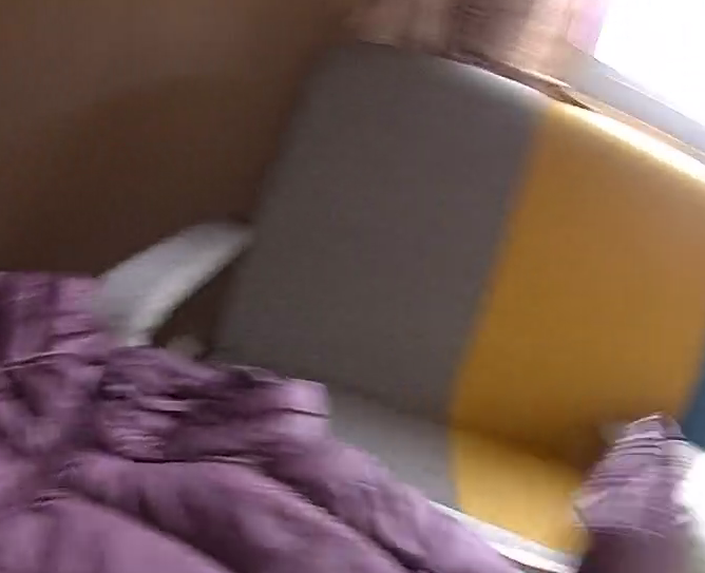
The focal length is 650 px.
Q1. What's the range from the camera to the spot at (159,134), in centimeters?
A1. 134.6 cm

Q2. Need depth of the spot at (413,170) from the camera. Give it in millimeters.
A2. 1000 mm

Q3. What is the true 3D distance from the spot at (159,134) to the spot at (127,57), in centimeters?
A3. 20.1 cm

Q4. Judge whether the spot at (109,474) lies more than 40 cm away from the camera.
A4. no

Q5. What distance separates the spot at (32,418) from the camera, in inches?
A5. 10.1 in

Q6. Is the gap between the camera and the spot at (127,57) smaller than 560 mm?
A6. no

